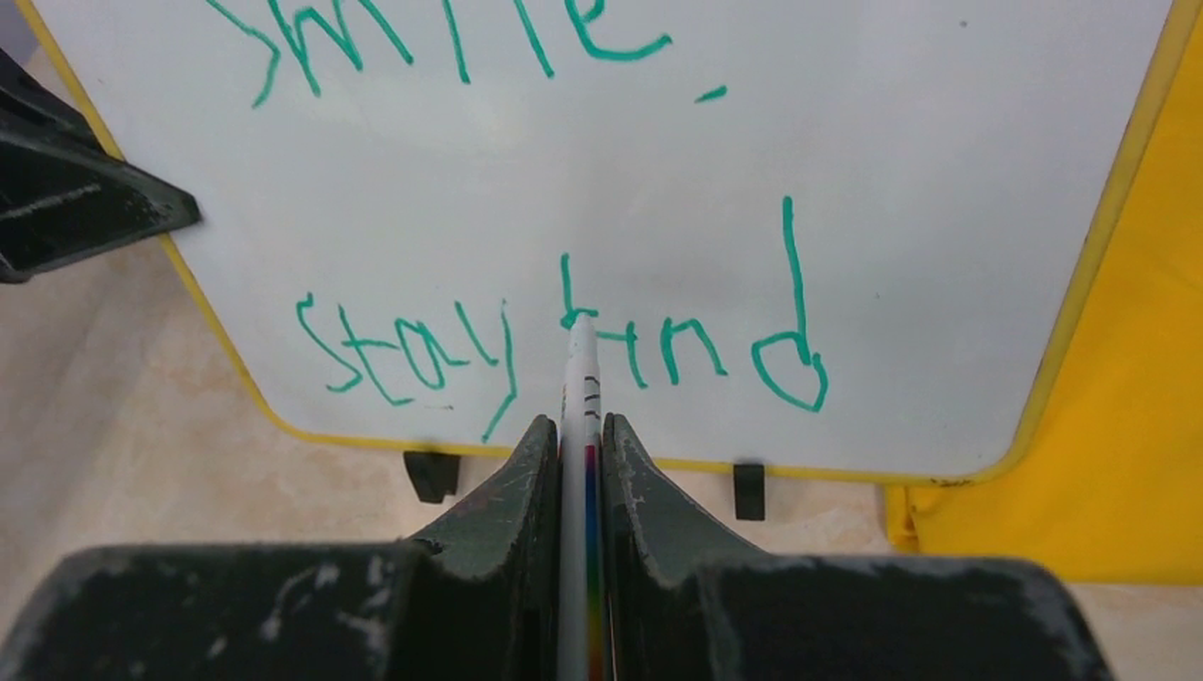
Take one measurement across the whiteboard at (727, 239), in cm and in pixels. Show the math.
True span ~ 34.7 cm
Endpoints: (175, 239), (1085, 239)
Span in pixels = 1085 - 175 = 910 px
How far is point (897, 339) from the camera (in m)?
0.22
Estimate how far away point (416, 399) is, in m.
0.30
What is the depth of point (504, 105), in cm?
20.3
